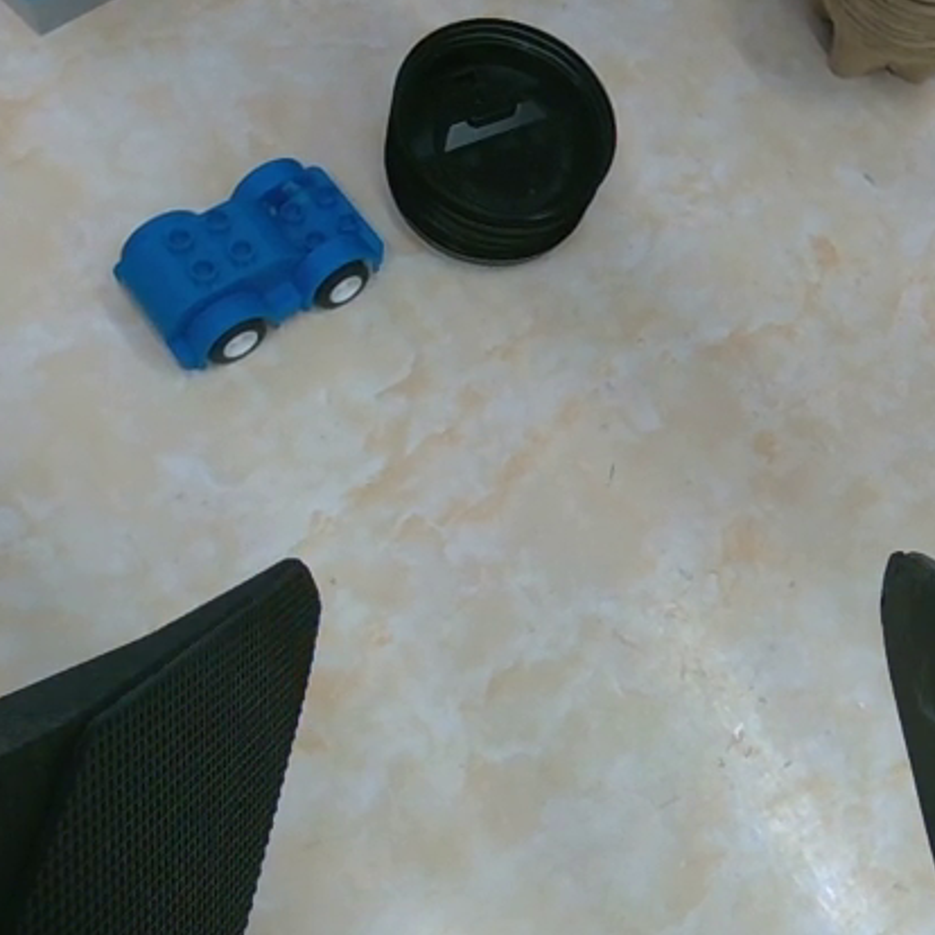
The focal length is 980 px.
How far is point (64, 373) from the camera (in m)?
0.376
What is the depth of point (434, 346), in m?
0.416
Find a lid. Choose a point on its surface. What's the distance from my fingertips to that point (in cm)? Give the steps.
Where the fingertips would meet: at (598, 579), depth: about 14.9 cm
Lid: at (500, 145), depth: about 40.7 cm
Forward = object depth - fingertip depth = 40.7 - 14.9 = 25.8 cm
Right of the fingertips: about -4.1 cm
Down from the fingertips: about -14.7 cm
Straight-line distance = sqrt(forward^2 + right^2 + down^2) = sqrt(25.8^2 + (-4.1)^2 + (-14.7)^2) = 30.0 cm
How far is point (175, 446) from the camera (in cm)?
37.5
